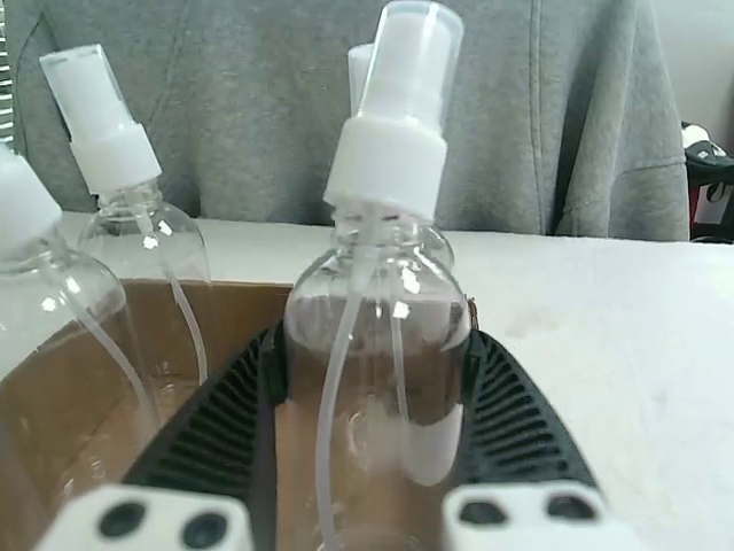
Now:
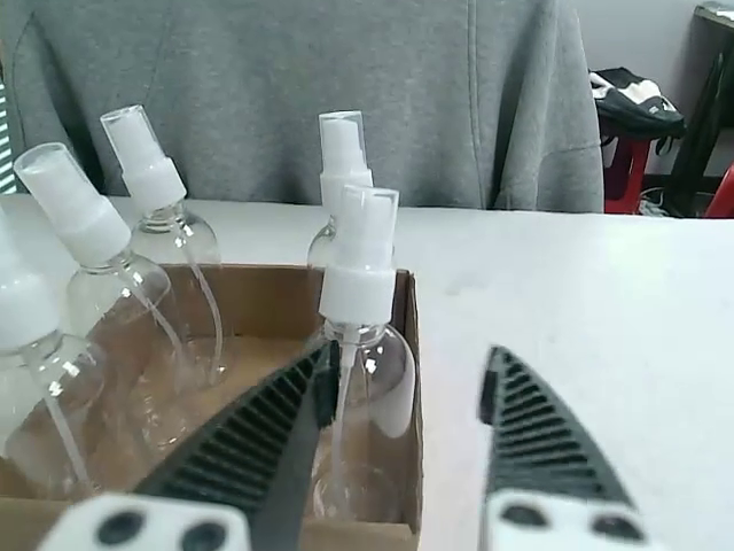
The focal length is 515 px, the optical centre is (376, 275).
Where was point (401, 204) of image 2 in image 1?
[445, 228]
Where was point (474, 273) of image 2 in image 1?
[540, 310]
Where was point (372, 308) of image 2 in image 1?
moved
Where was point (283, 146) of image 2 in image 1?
[309, 160]
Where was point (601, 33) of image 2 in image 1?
hidden
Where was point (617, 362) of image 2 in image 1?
out of view
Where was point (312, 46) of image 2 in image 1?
[346, 40]
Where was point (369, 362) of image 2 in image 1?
moved
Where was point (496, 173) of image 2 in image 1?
[558, 195]
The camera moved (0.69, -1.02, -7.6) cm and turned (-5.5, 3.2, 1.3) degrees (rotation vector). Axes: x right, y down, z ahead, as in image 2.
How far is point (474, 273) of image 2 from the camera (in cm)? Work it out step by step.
Match in image 1: (540, 310)
Lens distortion: small
Corrected for the turn = (540, 310) rotated by (5.5, -3.2, -1.3) degrees = (509, 257)
Disparity in x = 509 - 474 = 35 px
Pixels from centre = 509 - 376 = 133 px
Depth = (focal length · move right - pixels from centre · move ahead) / disparity = (515 · 0.69 - 133 · (-7.6)) / 35 = (355.35 - (-1010.8)) / 35 = 1366.15 / 35 = 39.0 cm
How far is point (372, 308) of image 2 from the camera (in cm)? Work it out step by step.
Match in image 1: it moved, so can't triangulate
Estimated depth ≈ 16.6 cm
